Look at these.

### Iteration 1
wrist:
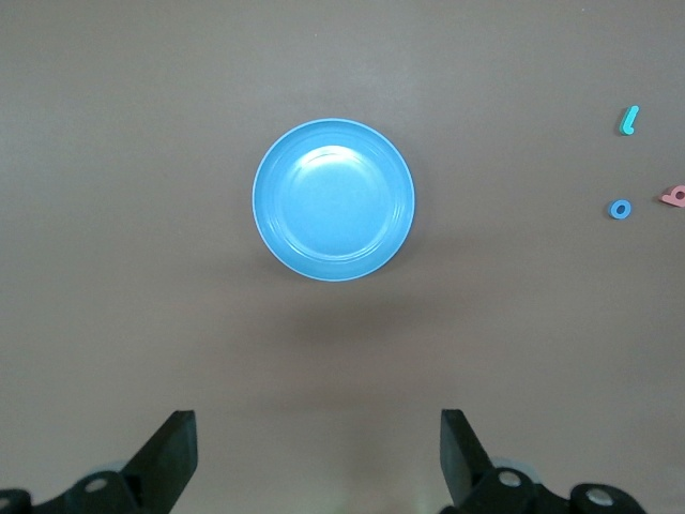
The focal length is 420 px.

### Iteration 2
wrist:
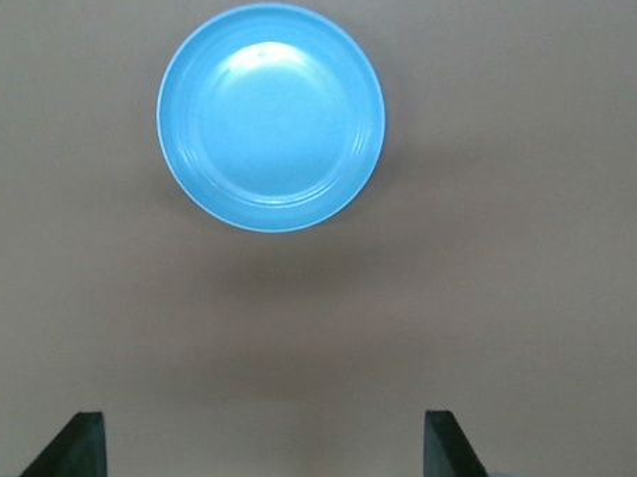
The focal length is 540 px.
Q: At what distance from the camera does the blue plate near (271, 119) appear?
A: 18.8 inches
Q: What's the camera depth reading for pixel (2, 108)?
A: 18.6 inches
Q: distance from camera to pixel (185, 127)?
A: 18.6 inches
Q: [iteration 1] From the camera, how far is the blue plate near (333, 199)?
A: 20.5 inches
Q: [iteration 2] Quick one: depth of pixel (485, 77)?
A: 18.9 inches
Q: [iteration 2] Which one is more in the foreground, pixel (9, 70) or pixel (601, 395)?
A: pixel (9, 70)
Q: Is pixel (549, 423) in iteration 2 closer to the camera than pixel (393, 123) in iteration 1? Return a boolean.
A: false
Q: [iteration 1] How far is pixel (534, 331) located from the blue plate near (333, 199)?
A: 12.8 inches
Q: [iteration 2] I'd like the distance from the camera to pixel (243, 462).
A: 23.6 inches
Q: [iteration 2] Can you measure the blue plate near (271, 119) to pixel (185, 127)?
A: 3.0 inches
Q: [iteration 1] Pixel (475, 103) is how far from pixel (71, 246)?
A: 21.6 inches
